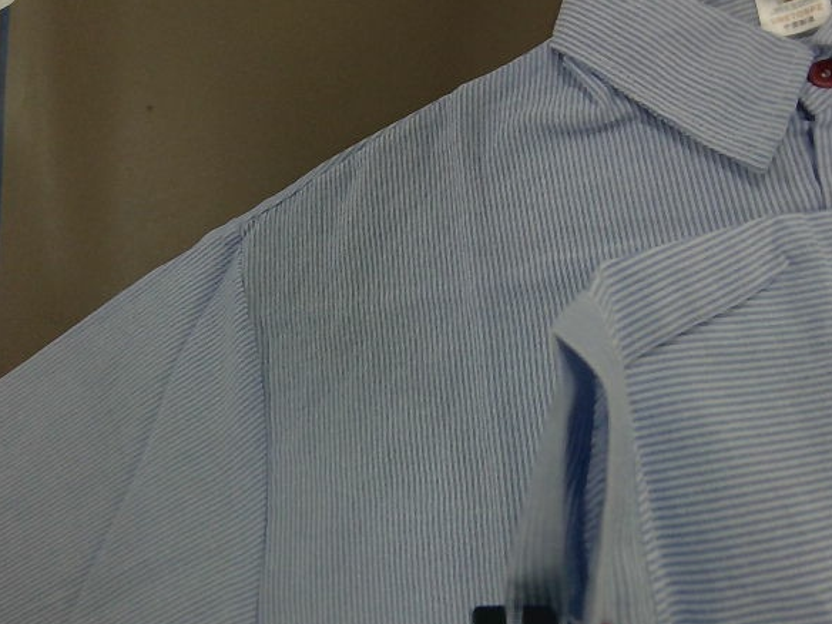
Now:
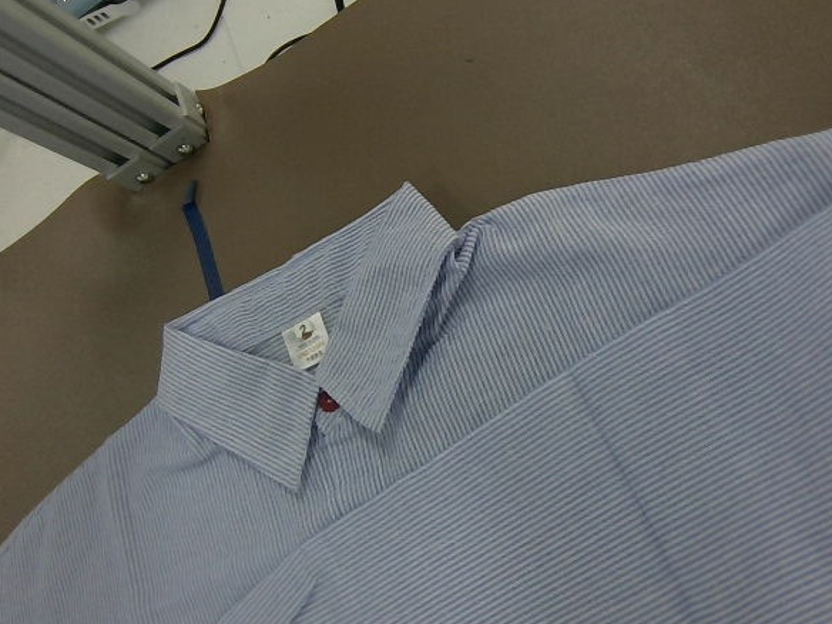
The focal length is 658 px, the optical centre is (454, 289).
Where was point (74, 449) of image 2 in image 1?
[406, 94]
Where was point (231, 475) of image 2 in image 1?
[648, 147]
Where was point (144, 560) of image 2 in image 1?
[498, 229]
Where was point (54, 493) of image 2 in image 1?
[371, 140]
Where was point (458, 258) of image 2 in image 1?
out of view
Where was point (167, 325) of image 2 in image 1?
out of view
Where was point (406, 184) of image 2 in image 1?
out of view
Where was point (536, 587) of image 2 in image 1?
out of view
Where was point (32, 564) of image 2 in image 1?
[330, 214]
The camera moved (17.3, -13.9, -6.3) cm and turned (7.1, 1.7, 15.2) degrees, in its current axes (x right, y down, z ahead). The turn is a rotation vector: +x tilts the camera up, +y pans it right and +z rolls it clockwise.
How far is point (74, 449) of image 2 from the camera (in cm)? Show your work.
In image 1: (406, 94)
Lens distortion: small
Without the rotation = (406, 94) rotated by (-7.1, -1.7, -15.2) degrees = (350, 200)
Shift in x = 350 - 74 = 276 px
Pixels from centre = 350 - 454 = -104 px
Depth = (focal length · move right - pixels from centre · move ahead) / shift = (658 · 17.3 - (-104) · (-6.3)) / 276 = (11383.4 - 655.2) / 276 = 10728.2 / 276 = 38.9 cm
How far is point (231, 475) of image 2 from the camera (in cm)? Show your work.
In image 1: (648, 147)
Lens distortion: small
Without the rotation = (648, 147) rotated by (-7.1, -1.7, -15.2) degrees = (591, 189)
Shift in x = 591 - 231 = 360 px
Pixels from centre = 591 - 454 = 137 px
Depth = (focal length · move right - pixels from centre · move ahead) / shift = (658 · 17.3 - 137 · (-6.3)) / 360 = (11383.4 - (-863.1)) / 360 = 12246.5 / 360 = 34.0 cm
